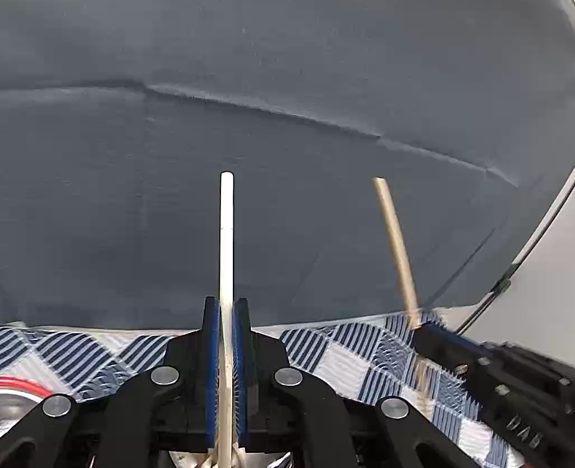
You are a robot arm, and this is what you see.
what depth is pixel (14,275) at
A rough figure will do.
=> roughly 27 centimeters
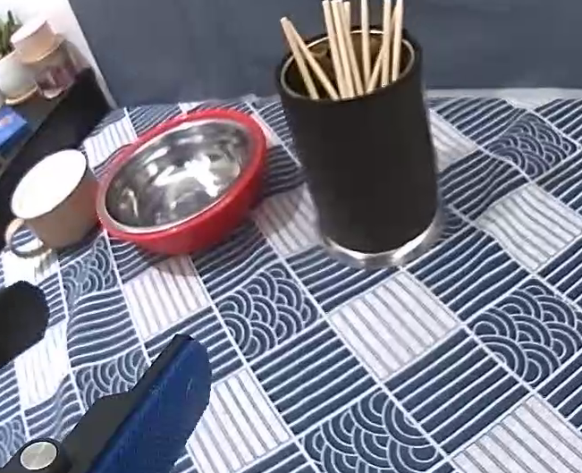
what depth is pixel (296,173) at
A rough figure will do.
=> roughly 56 centimeters
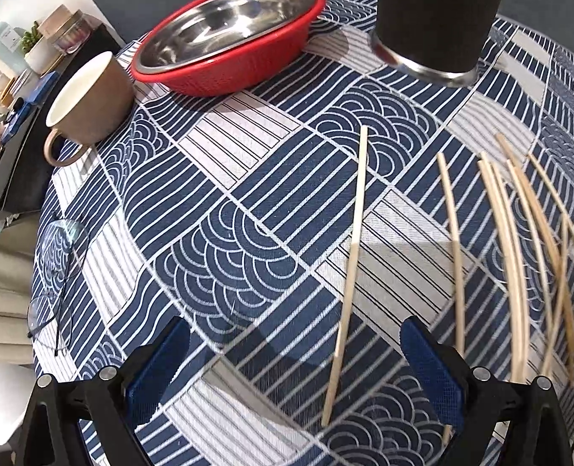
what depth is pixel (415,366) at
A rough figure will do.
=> roughly 9 centimeters
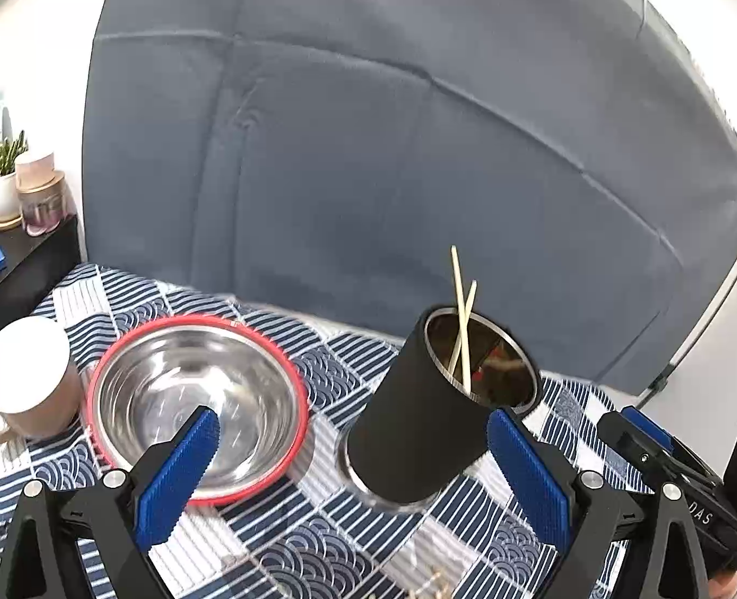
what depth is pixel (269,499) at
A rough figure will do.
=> roughly 23 centimeters
